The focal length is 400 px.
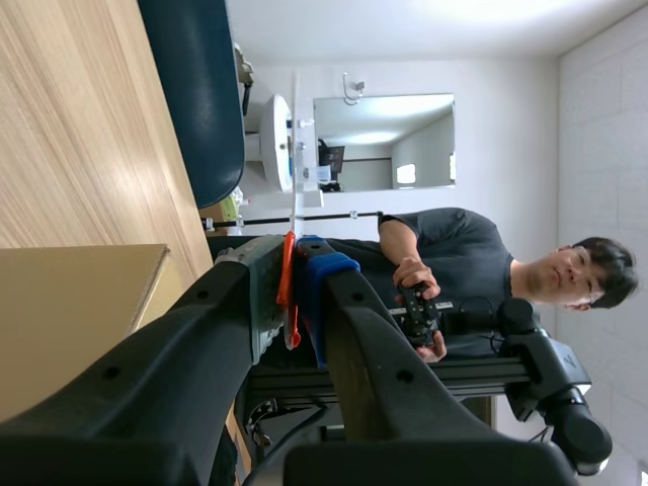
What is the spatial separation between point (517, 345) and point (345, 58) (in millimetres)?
2151

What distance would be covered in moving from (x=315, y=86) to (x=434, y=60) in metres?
0.794

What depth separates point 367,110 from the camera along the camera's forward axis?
267.1 centimetres

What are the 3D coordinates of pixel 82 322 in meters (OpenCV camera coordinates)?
(-0.106, 0.035, 0.168)

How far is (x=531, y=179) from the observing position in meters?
2.640

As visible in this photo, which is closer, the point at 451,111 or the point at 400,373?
the point at 400,373

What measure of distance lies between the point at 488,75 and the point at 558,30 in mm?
464

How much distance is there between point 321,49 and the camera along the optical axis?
236.5 centimetres

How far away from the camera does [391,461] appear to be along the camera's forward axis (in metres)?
0.041

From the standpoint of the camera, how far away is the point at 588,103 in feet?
7.569

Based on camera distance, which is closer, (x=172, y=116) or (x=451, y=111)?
(x=172, y=116)

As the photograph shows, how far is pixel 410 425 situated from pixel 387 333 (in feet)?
0.070

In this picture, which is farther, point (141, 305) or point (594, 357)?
point (594, 357)

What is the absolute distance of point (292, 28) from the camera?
2.111m

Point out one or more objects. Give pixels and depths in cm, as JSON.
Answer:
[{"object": "person", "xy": [455, 263], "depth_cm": 106.0}]

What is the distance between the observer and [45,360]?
15.4 cm

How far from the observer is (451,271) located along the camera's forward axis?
105.9cm

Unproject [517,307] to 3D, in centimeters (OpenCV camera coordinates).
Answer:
(47.9, 17.0, 100.4)
